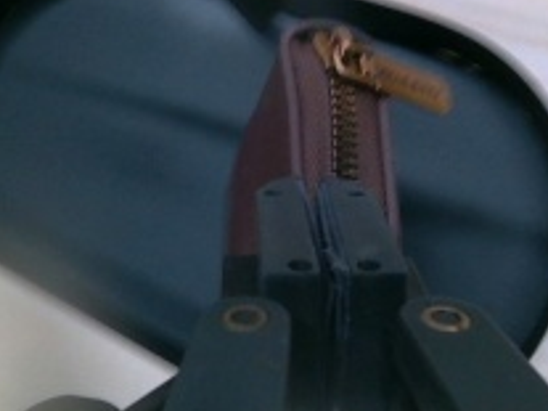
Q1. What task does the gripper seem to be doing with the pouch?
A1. Grasping

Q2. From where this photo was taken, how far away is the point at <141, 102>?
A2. Somewhere near 26.3 centimeters.

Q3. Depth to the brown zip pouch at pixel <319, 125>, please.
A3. About 14.1 centimeters from the camera.

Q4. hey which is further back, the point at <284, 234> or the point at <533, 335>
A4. The point at <533, 335> is the more distant one.

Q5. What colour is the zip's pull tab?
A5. Gold

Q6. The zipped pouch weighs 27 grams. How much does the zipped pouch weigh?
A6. The zipped pouch weighs 27 grams.

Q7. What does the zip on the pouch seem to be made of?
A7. The zip seems to be made of metal.

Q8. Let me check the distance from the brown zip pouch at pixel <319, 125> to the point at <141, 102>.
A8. Looks like 14.5 centimeters.

